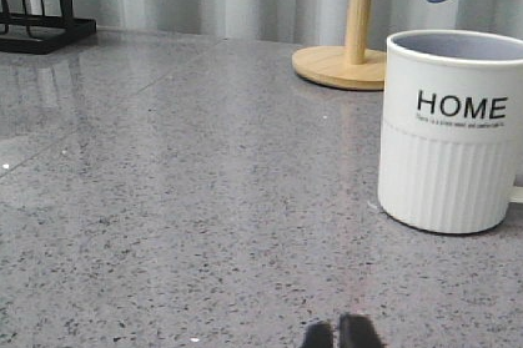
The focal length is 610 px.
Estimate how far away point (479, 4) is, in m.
0.73
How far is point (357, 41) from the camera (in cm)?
61.4
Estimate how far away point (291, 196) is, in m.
0.37
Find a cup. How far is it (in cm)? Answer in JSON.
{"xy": [463, 132], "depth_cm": 30.7}
